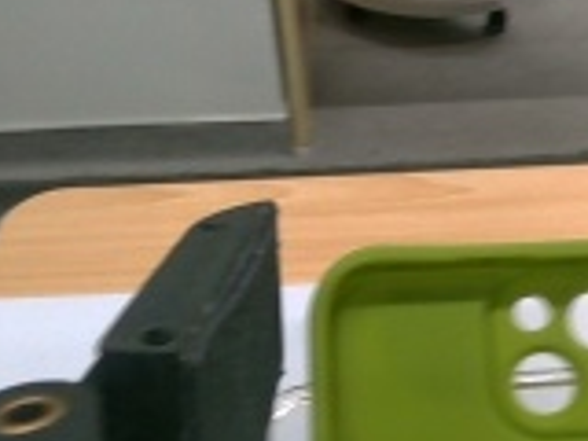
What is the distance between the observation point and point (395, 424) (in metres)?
0.160

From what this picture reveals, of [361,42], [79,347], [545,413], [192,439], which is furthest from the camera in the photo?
[361,42]

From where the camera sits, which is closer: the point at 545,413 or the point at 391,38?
the point at 545,413

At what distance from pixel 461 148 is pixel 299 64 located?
1.109ft

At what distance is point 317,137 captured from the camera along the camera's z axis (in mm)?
1533

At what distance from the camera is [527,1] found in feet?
6.366

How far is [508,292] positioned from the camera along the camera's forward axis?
163 millimetres

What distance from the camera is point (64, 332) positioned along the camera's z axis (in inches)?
11.63

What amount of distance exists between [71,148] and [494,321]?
1427 millimetres

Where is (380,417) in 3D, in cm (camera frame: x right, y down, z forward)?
(1.8, 4.0, 16.1)

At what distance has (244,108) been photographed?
1457 millimetres

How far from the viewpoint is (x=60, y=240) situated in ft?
1.212

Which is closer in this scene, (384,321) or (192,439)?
(192,439)

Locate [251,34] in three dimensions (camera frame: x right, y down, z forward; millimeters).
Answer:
(-65, -311, 1356)

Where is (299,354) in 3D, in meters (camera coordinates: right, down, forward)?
(0.003, 0.046, 0.277)

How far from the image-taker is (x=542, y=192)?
1.190 ft

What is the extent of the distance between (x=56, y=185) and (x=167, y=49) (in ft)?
1.030

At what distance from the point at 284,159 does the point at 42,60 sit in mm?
437

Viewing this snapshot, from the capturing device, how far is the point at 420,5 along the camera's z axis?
68.82 inches

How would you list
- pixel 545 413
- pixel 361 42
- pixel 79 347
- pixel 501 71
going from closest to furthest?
pixel 545 413 → pixel 79 347 → pixel 501 71 → pixel 361 42

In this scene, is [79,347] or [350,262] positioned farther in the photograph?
[79,347]

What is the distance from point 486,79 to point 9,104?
92.3 centimetres

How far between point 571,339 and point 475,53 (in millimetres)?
1673
